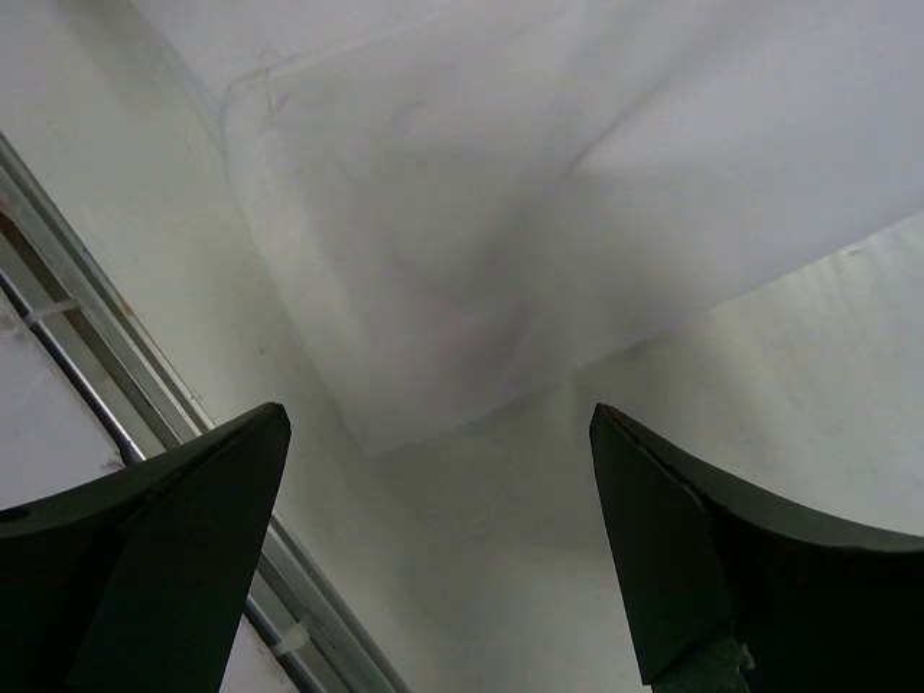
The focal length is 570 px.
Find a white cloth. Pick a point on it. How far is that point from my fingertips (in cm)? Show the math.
Where the fingertips would meet: at (438, 418), depth ≈ 14.9 cm
White cloth: at (488, 191), depth ≈ 15.5 cm
Ahead = object depth − fingertip depth = 15.5 − 14.9 = 0.6 cm
Right of the fingertips ≈ 1.3 cm
Down from the fingertips ≈ -6.1 cm
Total distance = √(ahead² + right² + down²) = √(0.6² + 1.3² + (-6.1)²) = 6.3 cm
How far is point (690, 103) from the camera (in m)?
0.136
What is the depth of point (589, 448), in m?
0.168
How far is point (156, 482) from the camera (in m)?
0.089
